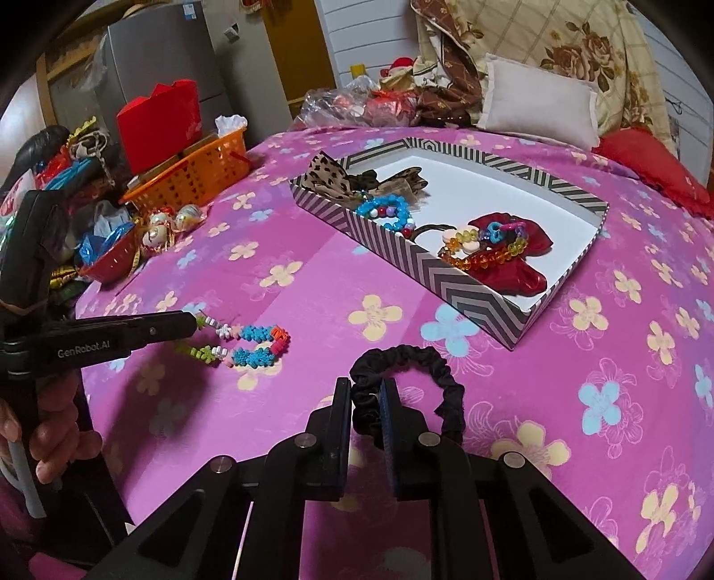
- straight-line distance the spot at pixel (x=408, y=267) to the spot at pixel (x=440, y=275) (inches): 1.4
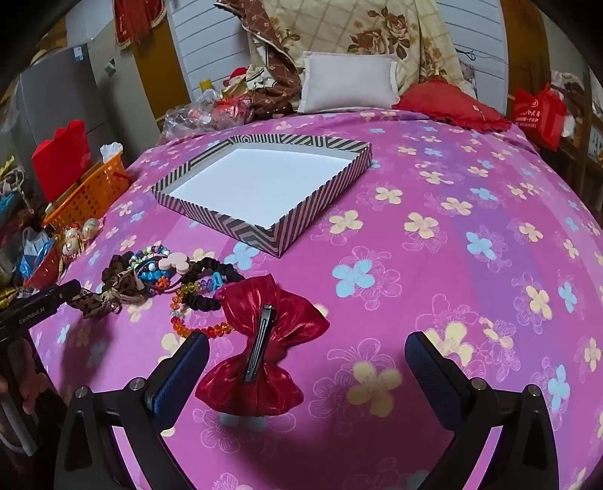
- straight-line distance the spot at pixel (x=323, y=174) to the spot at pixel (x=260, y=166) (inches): 5.0
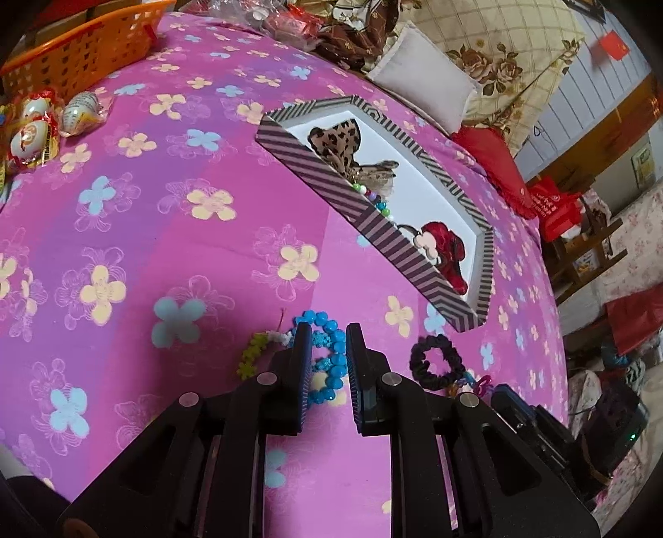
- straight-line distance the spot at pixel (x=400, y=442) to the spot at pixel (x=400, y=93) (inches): 37.5
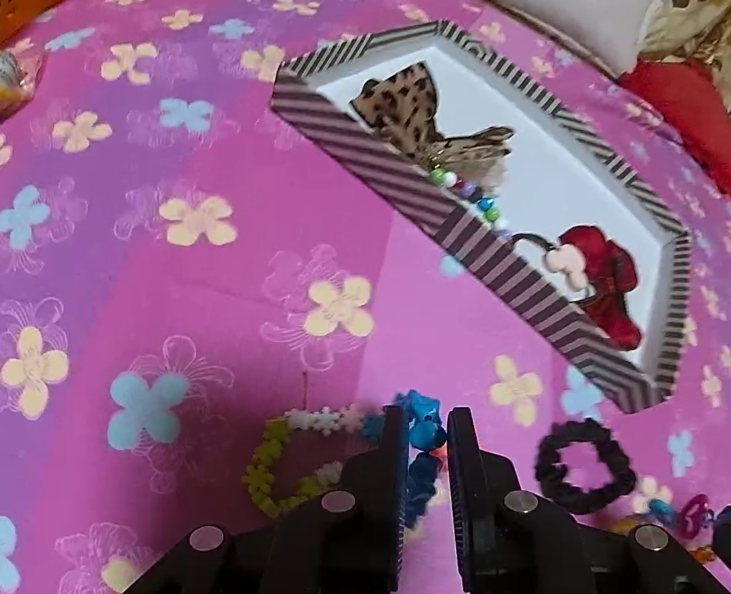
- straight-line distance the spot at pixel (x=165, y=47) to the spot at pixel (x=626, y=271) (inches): 15.6
